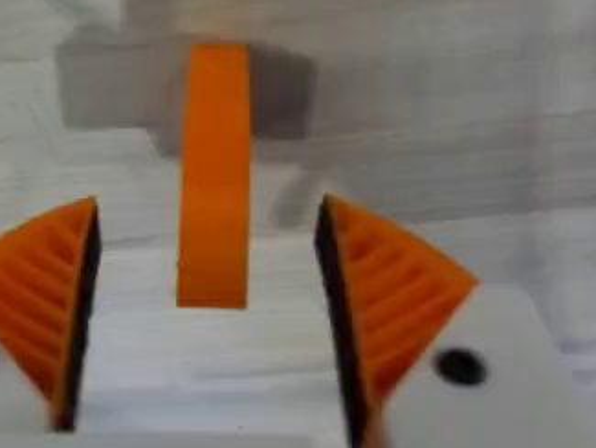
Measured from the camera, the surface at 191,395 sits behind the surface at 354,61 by one hundred eight millimetres.
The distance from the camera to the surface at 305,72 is two hundred thirty-eight millimetres.
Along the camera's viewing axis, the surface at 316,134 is two hundred fifty-five millimetres out.
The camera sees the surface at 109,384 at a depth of three hundred thirty-seven millimetres.
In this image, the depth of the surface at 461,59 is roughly two hundred forty-two millimetres.
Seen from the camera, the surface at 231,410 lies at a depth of three hundred fifty-six millimetres.
